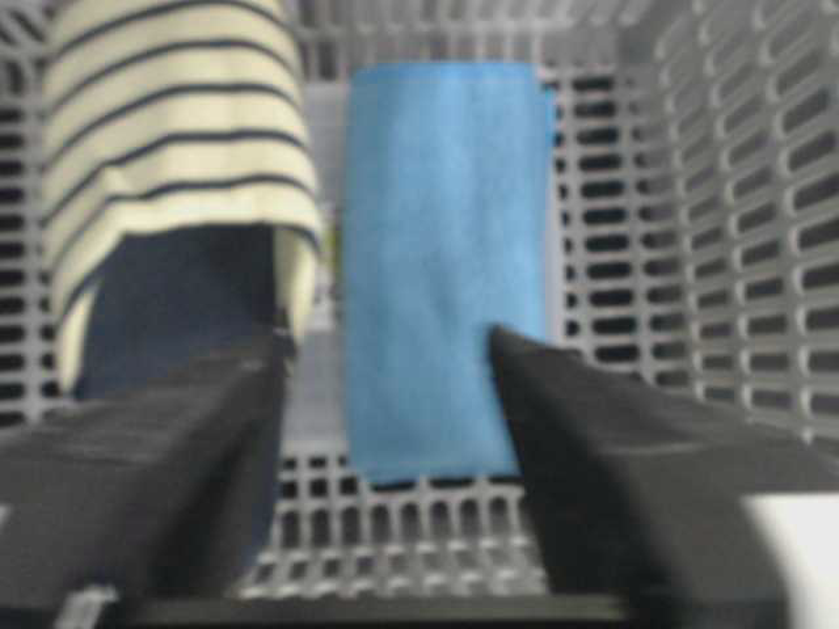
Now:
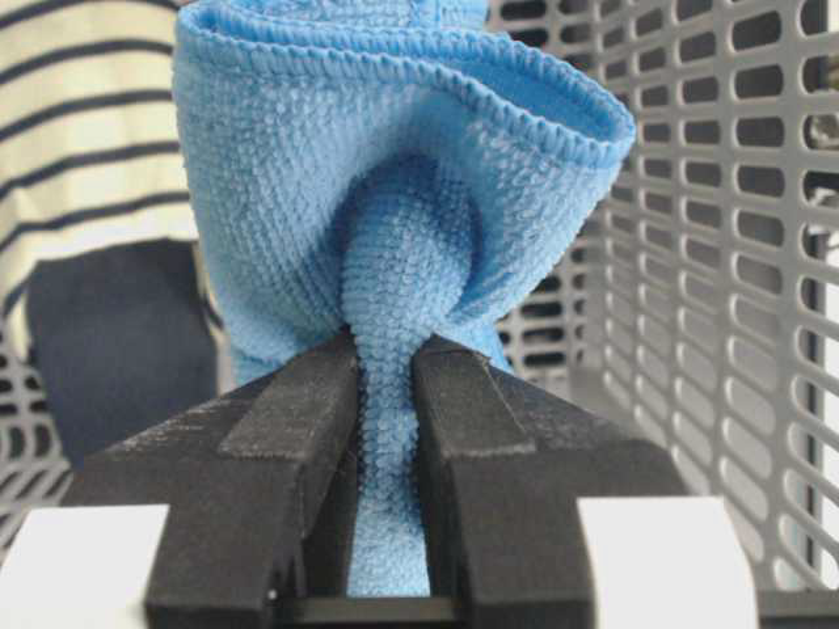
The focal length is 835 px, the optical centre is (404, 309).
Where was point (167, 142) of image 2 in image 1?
[269, 132]
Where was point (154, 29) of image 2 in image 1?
[264, 41]
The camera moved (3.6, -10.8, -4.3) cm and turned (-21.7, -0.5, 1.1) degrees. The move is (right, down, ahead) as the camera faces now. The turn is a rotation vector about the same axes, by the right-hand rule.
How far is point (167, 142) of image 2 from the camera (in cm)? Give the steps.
Match in image 1: (269, 132)
Lens distortion: small
Without the rotation = (269, 132) rotated by (21.7, 0.5, -1.1) degrees = (246, -243)
Shift in y = -243 - 142 = -385 px
Pixels from centre = -243 - 309 = -552 px
Depth = (focal length * move down - pixels from centre * move ahead) / shift = (835 * (-10.8) - (-552) * (-4.3)) / (-385) = (-9018 - 2373.6) / (-385) = -11391.6 / (-385) = 29.6 cm
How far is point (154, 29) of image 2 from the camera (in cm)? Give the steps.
Match in image 1: (264, 41)
Lens distortion: small
Without the rotation = (264, 41) rotated by (21.7, 0.5, -1.1) degrees = (230, -375)
Shift in y = -375 - 29 = -404 px
Pixels from centre = -375 - 309 = -684 px
Depth = (focal length * move down - pixels from centre * move ahead) / shift = (835 * (-10.8) - (-684) * (-4.3)) / (-404) = (-9018 - 2941.2) / (-404) = -11959.2 / (-404) = 29.6 cm
